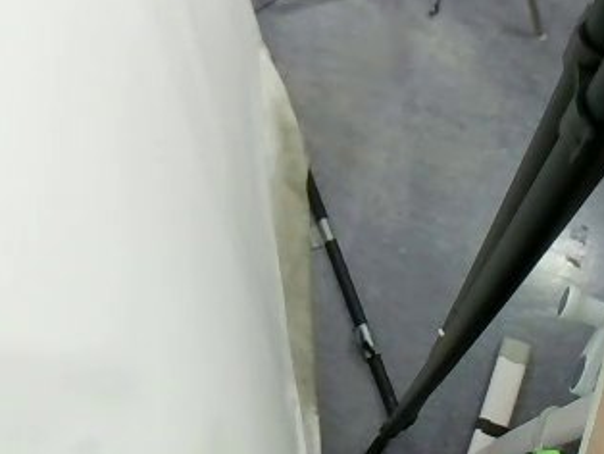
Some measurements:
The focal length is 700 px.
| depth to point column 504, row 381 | 129 centimeters |
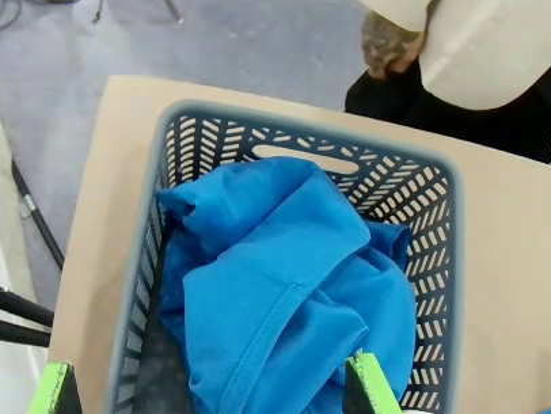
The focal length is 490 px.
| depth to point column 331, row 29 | 161 centimeters |
